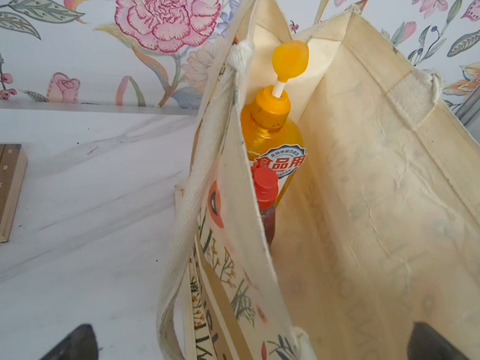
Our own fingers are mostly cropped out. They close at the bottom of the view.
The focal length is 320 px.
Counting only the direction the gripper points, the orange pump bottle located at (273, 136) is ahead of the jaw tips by 204 mm.
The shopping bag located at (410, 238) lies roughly 201 mm from the fingertips.
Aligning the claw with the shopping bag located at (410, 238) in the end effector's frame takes 125 mm to the right and 76 mm down.
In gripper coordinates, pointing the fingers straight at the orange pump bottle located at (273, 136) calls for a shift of 17 mm to the right and 21 mm down.
